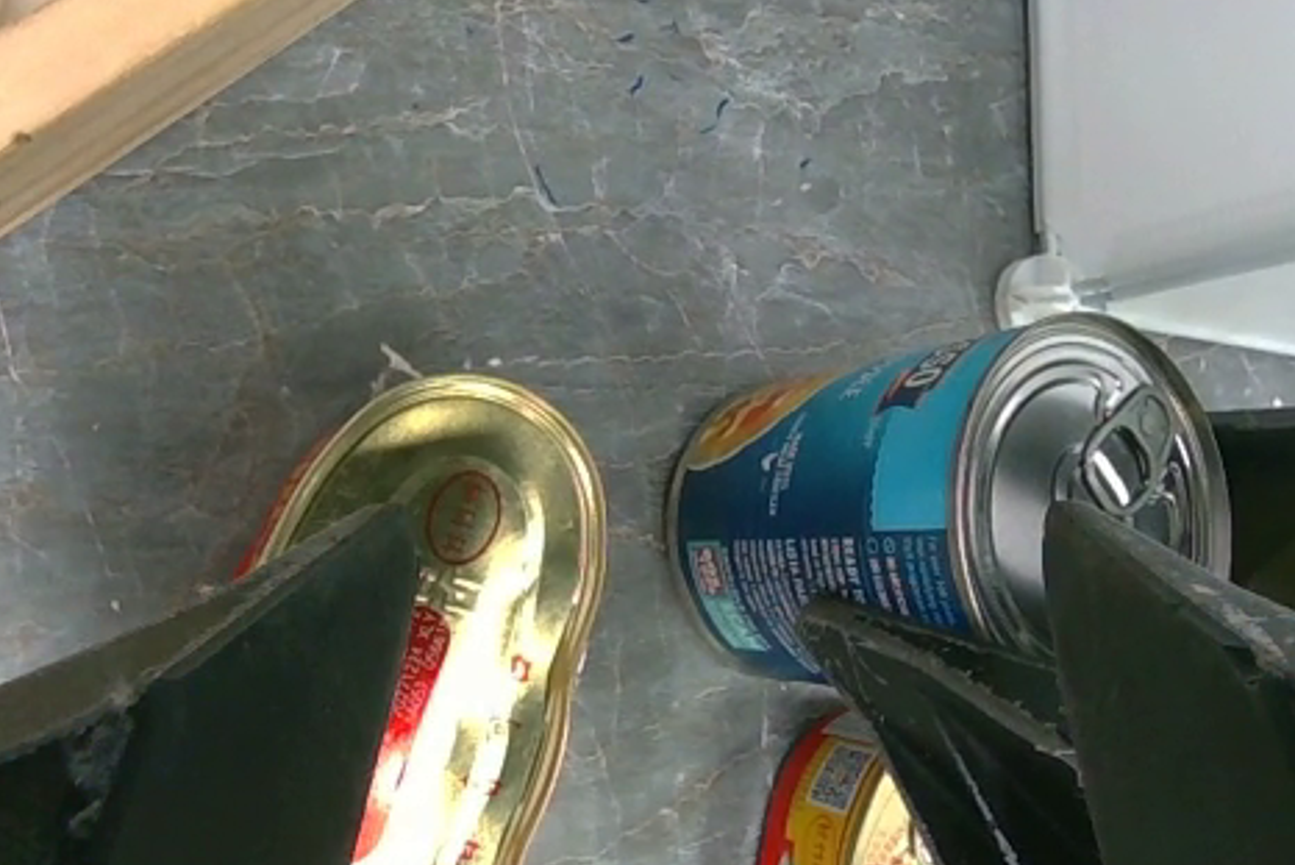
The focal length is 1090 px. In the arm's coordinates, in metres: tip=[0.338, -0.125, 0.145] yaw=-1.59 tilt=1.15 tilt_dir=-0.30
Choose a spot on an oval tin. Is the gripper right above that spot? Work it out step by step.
Oval tin: at (473, 451)
Going straight down, the gripper lands at: (488, 550)
Error right in the image ~ -0.004 m
Error up in the image ~ 0.020 m
Image right, in the arm's axes = (cos(yaw), sin(yaw)) = (cos(-1.59), sin(-1.59)) = (-0.019, -1.000)
Image up, in the arm's axes = (-sin(yaw), cos(yaw)) = (1.000, -0.019)
Move = error right * image right + error up * image up = -0.004 * (-0.019, -1.000) + 0.020 * (1.000, -0.019) = (0.020, 0.004) m
Goal = tip + move = (0.338, -0.125) + (0.020, 0.004) = (0.358, -0.121) m
Length of the move = sqrt(0.020**2 + 0.004**2) = 0.02040 m
Lined up (within 0.02 m)? 0.02040 >= 0.02, so no
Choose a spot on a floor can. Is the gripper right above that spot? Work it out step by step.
Floor can: at (893, 485)
Going straight down, the gripper lands at: (488, 550)
Error right in the image ~ 0.068 m
Error up in the image ~ 0.012 m
Image right, in the arm's axes = (cos(yaw), sin(yaw)) = (cos(-1.59), sin(-1.59)) = (-0.019, -1.000)
Image up, in the arm's axes = (-sin(yaw), cos(yaw)) = (1.000, -0.019)
Move = error right * image right + error up * image up = 0.068 * (-0.019, -1.000) + 0.012 * (1.000, -0.019) = (0.011, -0.068) m
Goal = tip + move = (0.338, -0.125) + (0.011, -0.068) = (0.349, -0.193) m
Length of the move = sqrt(0.011**2 + (-0.068)**2) = 0.069 m
Lined up (within 0.02 m)? 0.069 >= 0.02, so no
